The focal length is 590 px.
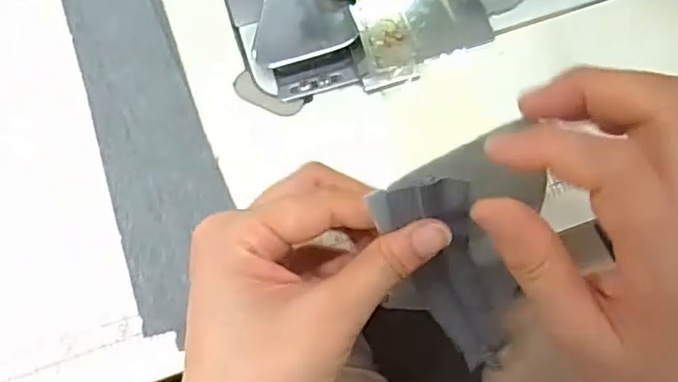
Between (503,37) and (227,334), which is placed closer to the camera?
(227,334)

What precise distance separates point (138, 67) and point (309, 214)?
0.547 ft

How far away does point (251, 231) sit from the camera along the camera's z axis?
0.228 metres

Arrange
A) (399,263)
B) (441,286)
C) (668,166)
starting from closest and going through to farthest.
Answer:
(668,166) → (399,263) → (441,286)

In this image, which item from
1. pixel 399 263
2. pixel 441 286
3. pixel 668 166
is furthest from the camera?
pixel 441 286

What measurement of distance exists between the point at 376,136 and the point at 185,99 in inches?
4.27

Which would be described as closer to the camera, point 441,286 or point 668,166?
point 668,166

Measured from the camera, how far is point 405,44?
0.334 metres

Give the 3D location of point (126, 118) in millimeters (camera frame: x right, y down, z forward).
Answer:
(-113, -41, 334)

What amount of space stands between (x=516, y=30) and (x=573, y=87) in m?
0.152

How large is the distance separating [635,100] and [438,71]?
0.162 meters

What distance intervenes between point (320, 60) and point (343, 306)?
16.1 centimetres

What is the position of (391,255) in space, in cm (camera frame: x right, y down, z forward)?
(2.2, 2.6, 23.8)

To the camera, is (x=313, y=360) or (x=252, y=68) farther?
(x=252, y=68)

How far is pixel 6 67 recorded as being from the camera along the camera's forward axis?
17.92 inches

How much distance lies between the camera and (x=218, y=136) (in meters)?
0.334

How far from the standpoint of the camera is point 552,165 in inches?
7.27

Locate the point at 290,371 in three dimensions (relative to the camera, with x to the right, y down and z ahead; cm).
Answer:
(-1.5, 6.2, 21.5)

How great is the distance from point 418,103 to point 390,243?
11.9 cm

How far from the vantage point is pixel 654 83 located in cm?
18.0

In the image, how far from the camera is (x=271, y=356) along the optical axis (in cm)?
21.5

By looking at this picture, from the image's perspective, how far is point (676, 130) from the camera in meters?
0.178

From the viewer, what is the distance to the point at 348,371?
52.7 centimetres
